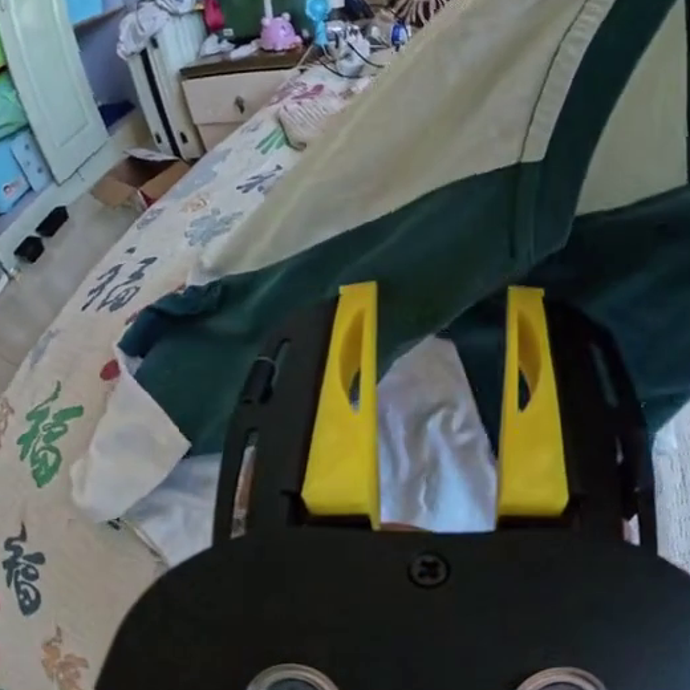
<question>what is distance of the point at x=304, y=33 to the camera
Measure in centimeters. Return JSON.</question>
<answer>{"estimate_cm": 108.6}</answer>
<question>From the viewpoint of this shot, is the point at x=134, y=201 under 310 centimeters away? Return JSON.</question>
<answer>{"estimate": true}</answer>
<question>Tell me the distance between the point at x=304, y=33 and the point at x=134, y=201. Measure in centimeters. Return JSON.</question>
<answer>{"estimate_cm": 99.2}</answer>
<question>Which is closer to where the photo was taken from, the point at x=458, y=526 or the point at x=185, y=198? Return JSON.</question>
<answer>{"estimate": "point at x=458, y=526"}</answer>
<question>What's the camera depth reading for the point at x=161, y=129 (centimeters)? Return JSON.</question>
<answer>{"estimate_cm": 152.7}</answer>
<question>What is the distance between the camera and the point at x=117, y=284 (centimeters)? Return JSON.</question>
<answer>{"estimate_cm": 49.8}</answer>
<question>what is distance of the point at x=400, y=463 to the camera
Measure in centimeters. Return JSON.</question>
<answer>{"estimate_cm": 28.8}</answer>
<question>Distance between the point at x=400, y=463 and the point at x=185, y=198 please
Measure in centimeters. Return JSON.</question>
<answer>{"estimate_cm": 57.2}</answer>
